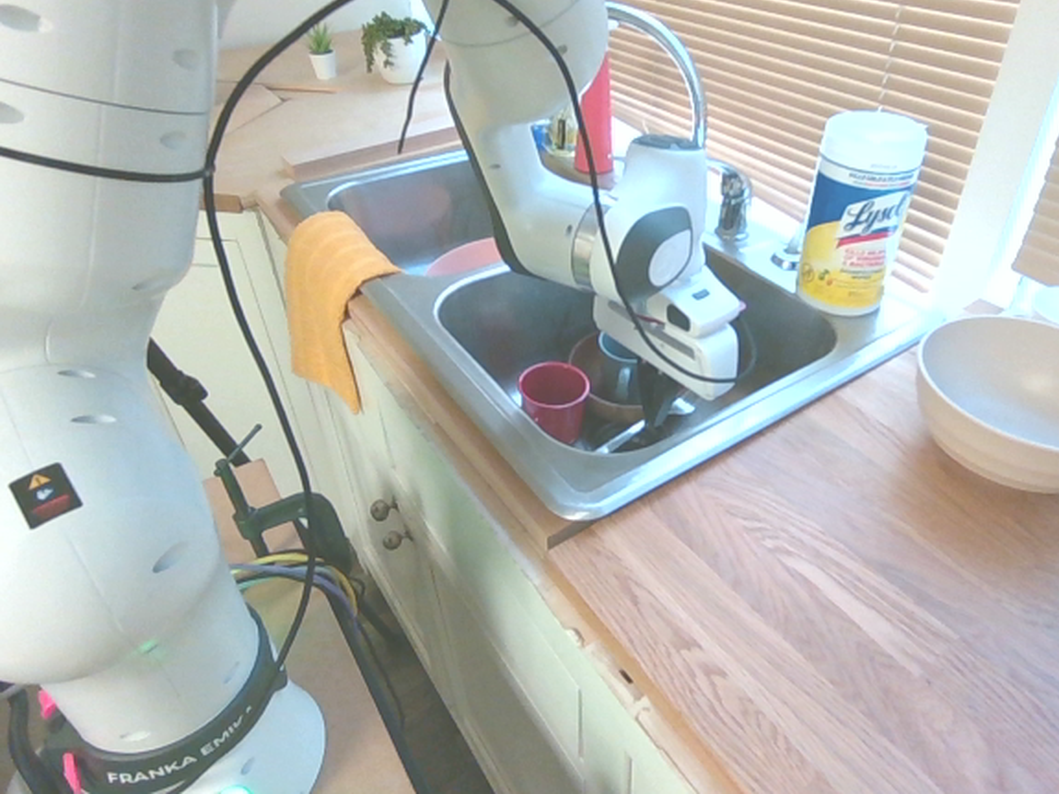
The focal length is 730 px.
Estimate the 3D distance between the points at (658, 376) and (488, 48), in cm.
46.2
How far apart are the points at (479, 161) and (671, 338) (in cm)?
28.3
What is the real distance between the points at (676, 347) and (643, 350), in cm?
5.7
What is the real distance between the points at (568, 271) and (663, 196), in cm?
10.9
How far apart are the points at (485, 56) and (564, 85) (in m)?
0.054
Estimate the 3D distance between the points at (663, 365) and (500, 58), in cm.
42.5
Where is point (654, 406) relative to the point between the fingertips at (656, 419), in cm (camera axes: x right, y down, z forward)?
-0.5, -1.8, -2.6
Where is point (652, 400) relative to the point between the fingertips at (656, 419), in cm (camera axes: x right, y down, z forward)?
-0.7, -2.4, -2.8
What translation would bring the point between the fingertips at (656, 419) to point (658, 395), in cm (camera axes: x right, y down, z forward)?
-0.2, -3.2, -4.1
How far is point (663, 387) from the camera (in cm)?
82.9
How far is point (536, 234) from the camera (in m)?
0.662
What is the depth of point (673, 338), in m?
0.771
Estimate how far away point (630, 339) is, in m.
0.832
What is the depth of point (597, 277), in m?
0.638
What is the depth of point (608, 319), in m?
0.853
